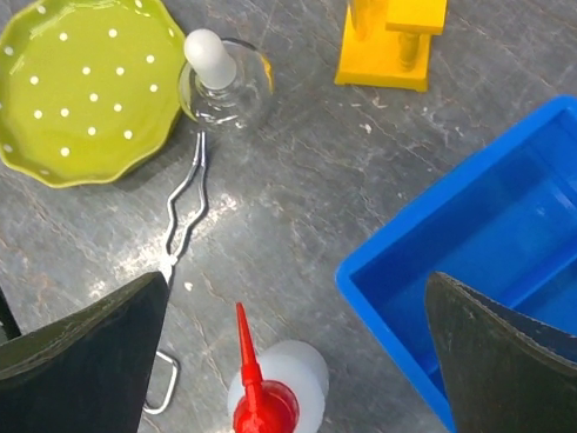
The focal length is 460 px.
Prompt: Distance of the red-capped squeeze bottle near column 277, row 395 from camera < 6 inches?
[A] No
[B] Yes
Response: A

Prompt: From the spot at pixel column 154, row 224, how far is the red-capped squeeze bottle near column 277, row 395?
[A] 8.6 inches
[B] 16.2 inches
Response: A

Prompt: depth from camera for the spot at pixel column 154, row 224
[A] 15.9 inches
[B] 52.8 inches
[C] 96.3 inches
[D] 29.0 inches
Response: A

